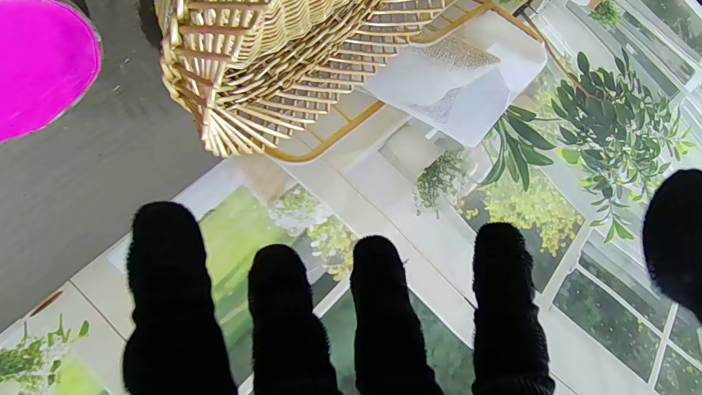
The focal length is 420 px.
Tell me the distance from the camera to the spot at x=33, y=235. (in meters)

around 0.359 m

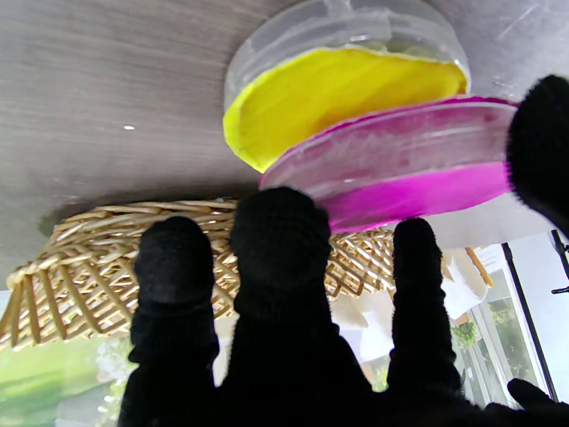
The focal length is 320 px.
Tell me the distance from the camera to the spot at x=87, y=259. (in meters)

around 0.179 m

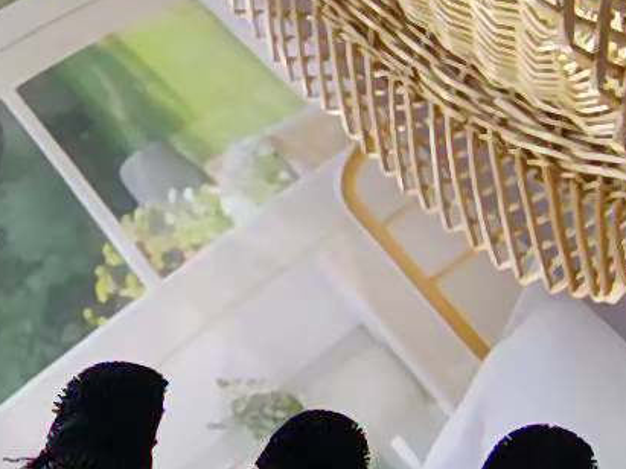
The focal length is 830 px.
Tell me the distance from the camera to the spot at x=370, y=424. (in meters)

around 0.554 m

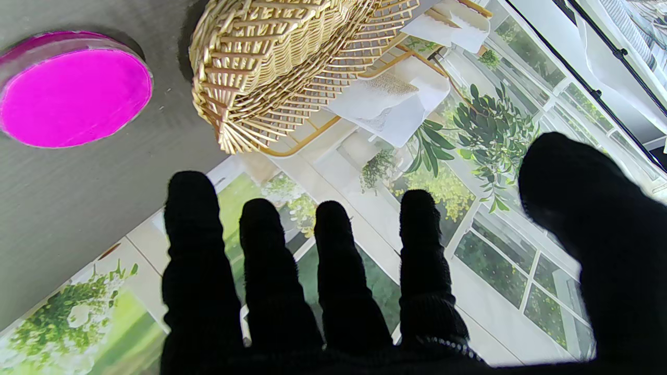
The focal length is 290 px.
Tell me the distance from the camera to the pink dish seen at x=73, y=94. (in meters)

around 0.181 m

